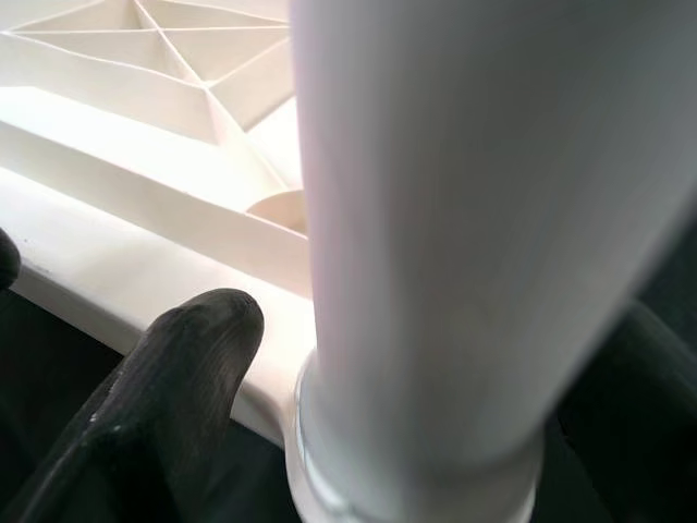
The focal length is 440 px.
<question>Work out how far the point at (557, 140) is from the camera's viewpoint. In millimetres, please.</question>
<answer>55 mm</answer>
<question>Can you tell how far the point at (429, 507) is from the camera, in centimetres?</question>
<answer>7.0 cm</answer>
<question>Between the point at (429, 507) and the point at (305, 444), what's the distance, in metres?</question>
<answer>0.029 m</answer>
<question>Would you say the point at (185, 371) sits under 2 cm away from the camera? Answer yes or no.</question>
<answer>no</answer>
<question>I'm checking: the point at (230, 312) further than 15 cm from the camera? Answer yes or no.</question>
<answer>no</answer>
